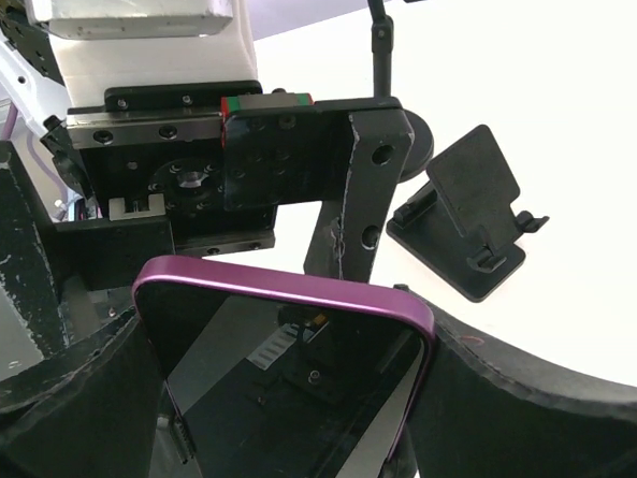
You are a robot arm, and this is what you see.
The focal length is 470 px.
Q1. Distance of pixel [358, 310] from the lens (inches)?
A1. 3.8 inches.

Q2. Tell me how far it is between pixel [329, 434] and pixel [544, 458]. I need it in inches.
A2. 2.5 inches.

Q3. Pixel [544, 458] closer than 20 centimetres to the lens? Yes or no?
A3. Yes.

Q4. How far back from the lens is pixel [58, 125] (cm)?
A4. 37.5 centimetres.

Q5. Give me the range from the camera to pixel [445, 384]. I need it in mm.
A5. 111 millimetres.

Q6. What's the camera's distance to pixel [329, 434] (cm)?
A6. 12.5 centimetres.

